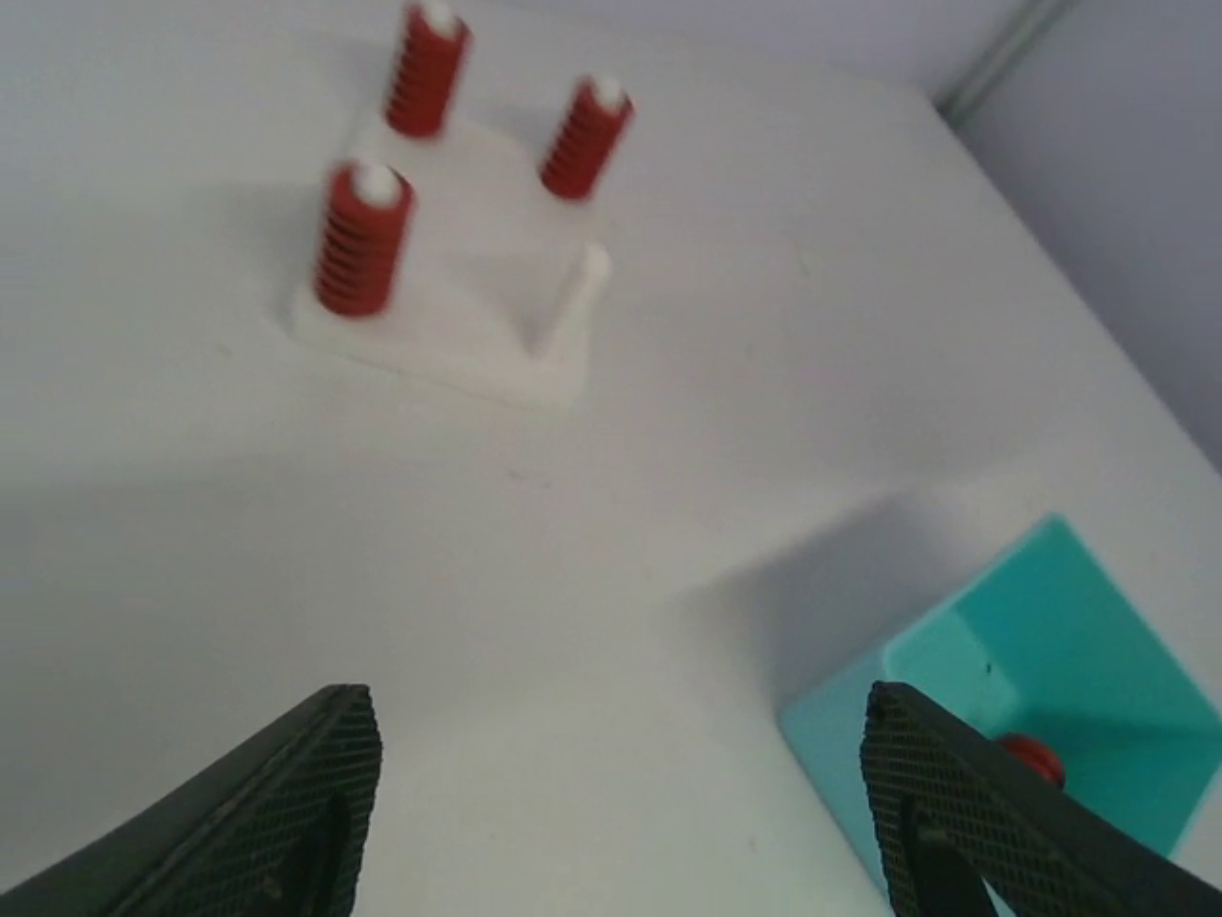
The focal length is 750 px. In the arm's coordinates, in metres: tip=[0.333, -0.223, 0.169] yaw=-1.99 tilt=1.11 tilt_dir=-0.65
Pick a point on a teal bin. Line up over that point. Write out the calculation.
Teal bin: at (1041, 654)
Spot straight below the gripper: (390, 879)
Offset right in the picture: about 0.269 m
Offset up in the picture: about 0.095 m
Picture right, in the arm's axes = (cos(yaw), sin(yaw)) = (cos(-1.99), sin(-1.99)) = (-0.407, -0.913)
Picture up, in the arm's axes = (-sin(yaw), cos(yaw)) = (0.913, -0.407)
Move = offset right * picture right + offset up * picture up = 0.269 * (-0.407, -0.913) + 0.095 * (0.913, -0.407) = (-0.023, -0.284) m
Goal = tip + move = (0.333, -0.223) + (-0.023, -0.284) = (0.310, -0.507) m
Distance to move = sqrt((-0.023)^2 + (-0.284)^2) = 0.285 m
Lined up before moving (within 0.02 m)? 0.285 >= 0.02, so no
